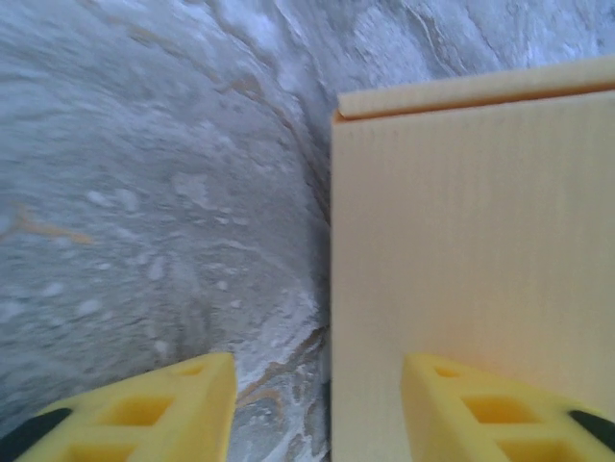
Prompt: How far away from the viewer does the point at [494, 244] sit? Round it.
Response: 9 cm

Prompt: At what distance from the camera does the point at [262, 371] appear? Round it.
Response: 11 cm

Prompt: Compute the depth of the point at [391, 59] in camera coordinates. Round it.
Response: 16 cm

